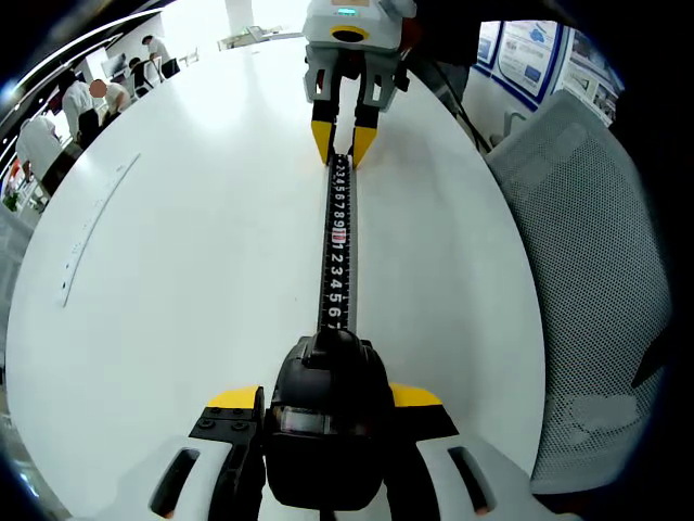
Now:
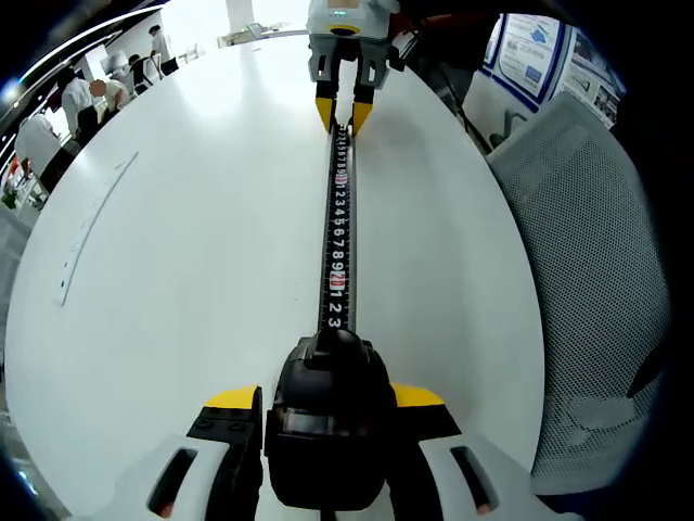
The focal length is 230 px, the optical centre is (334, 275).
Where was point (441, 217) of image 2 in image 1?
[440, 219]
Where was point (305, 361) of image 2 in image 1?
[303, 360]
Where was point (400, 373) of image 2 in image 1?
[399, 374]
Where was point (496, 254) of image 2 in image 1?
[495, 255]
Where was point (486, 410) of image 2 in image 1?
[487, 412]
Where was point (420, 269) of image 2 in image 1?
[419, 271]
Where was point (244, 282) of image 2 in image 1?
[245, 286]
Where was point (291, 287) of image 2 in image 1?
[291, 290]
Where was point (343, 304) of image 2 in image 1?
[342, 309]
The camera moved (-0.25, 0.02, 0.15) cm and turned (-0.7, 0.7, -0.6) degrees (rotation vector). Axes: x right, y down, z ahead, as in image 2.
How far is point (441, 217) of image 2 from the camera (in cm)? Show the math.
Match in image 1: (440, 219)
Lens distortion: too large to triangulate
Estimated depth ≈ 19.9 cm
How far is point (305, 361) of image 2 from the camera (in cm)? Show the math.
Match in image 1: (303, 360)
Lens distortion: small
With the camera's turn undone = (303, 360) rotated by (0.7, -0.7, 0.6) degrees = (299, 357)
Parallax in x = 299 − 305 = -6 px, too small to triangulate
Estimated depth ≈ 8.2 cm
